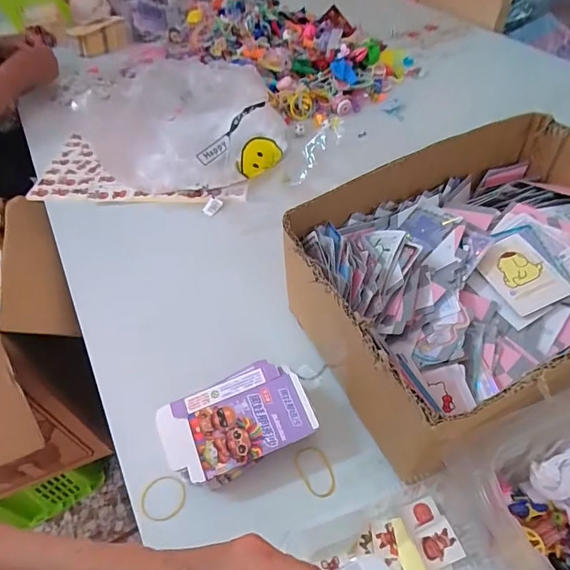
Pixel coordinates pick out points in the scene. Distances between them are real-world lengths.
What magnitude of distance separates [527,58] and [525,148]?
0.624 meters

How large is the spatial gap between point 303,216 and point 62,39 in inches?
41.02

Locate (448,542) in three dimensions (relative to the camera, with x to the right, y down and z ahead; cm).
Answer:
(14.7, 23.0, 38.1)

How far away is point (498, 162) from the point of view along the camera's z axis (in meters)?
0.580

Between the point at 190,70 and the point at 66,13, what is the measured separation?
2.487 feet

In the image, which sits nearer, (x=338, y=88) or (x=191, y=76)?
(x=191, y=76)

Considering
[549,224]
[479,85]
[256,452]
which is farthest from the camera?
[479,85]

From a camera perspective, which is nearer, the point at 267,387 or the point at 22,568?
the point at 22,568

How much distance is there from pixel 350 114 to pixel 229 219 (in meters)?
0.364

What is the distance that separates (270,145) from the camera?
2.507ft

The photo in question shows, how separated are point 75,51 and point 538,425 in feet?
4.101

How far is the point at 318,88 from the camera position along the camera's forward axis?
35.54 inches

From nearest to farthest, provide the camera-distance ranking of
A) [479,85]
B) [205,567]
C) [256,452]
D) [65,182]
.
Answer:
[205,567]
[256,452]
[65,182]
[479,85]

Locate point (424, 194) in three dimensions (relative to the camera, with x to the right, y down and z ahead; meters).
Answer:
(0.175, -0.113, 0.532)

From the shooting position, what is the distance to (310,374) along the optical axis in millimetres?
510

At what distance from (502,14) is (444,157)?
950 mm

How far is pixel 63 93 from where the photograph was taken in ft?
3.073

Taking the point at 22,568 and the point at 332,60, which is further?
the point at 332,60

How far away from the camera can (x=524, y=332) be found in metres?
0.434

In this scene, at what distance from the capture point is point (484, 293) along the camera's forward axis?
461mm

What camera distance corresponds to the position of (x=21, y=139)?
96.8 centimetres

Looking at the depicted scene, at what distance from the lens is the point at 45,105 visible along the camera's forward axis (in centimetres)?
91.4

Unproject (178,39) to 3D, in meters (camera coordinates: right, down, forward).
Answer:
(-0.275, -0.635, 1.092)
